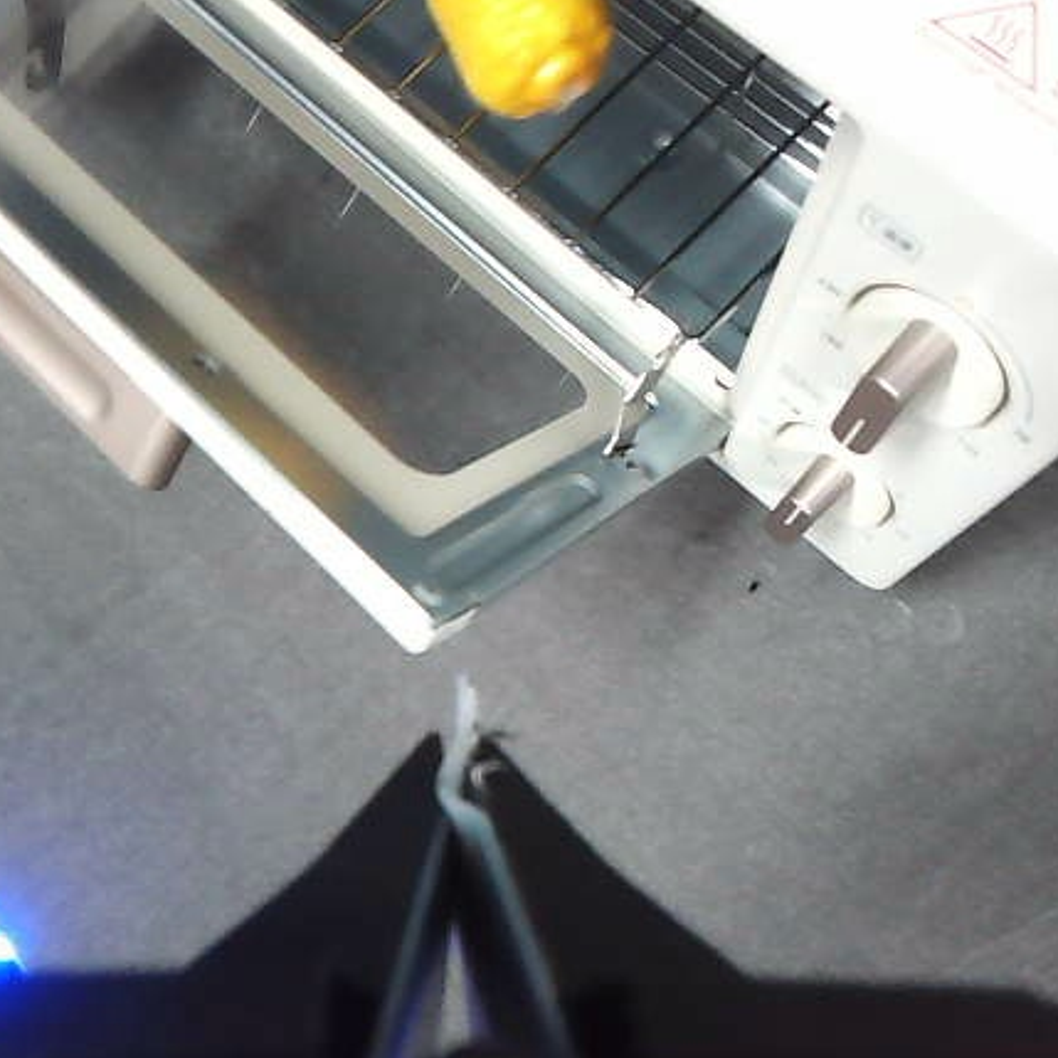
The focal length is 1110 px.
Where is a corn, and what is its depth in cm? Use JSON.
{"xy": [509, 25], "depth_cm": 25.2}
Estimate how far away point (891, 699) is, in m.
0.35
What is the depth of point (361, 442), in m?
0.24
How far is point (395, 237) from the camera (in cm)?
40.8
